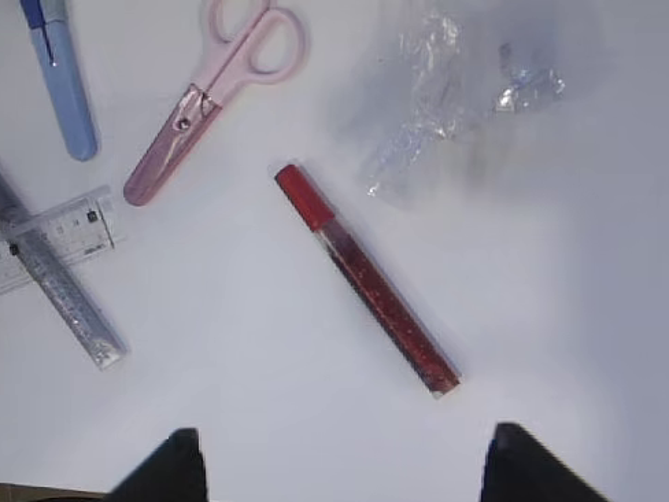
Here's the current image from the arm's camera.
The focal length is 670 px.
Prompt: fingers to the plastic sheet seen at (454, 82) how far
In centimeters, please. Round it. Just the number.
Response: 22

Prompt: Verify: TCP axis passes within 3 centimeters of the red glue seen at (365, 281).
Response: no

Prompt: After a 10 centimeters push forward along its pointing axis, is the end effector still shy of the red glue seen at (365, 281)?
Response: yes

